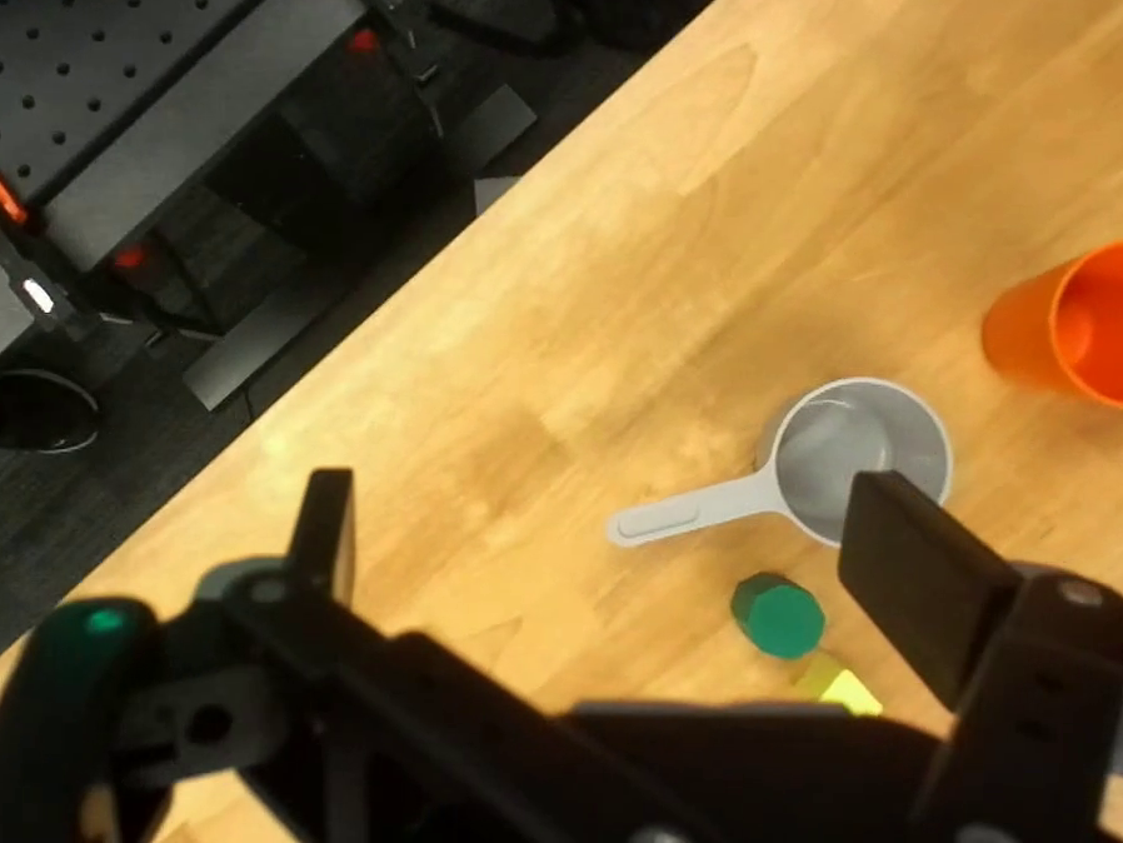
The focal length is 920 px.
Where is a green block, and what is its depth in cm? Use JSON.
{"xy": [782, 619], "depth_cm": 47.1}
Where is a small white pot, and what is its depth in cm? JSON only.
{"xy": [828, 457], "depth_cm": 50.9}
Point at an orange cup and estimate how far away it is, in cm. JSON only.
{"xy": [1029, 330], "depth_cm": 44.4}
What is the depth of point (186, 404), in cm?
136.4
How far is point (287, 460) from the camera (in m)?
0.540
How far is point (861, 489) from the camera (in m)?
0.155
